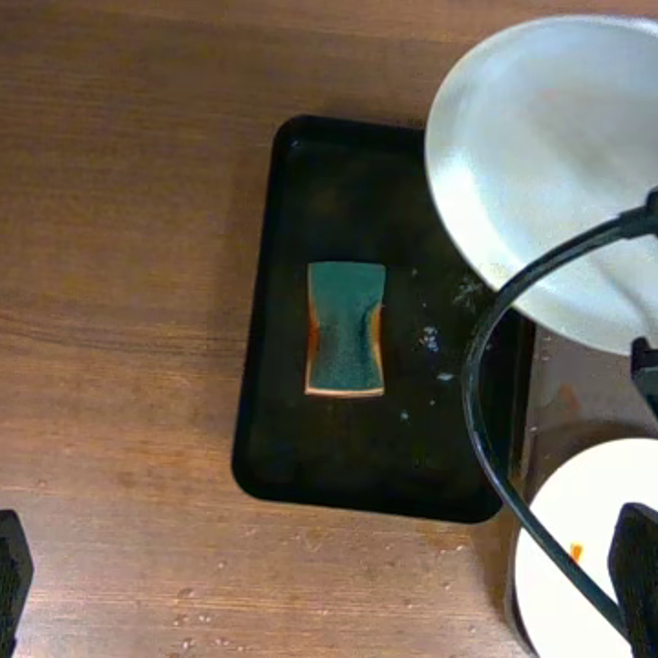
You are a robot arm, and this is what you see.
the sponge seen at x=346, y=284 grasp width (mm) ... 49
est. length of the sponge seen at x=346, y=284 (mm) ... 93
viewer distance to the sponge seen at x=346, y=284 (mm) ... 424
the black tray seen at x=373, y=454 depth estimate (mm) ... 438
